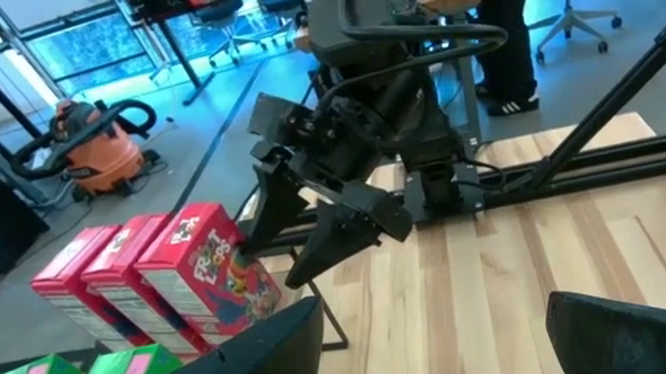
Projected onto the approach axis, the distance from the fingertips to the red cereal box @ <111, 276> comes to 19.5 cm.
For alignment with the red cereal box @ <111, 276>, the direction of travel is left.
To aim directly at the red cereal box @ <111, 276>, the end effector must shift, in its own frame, down.
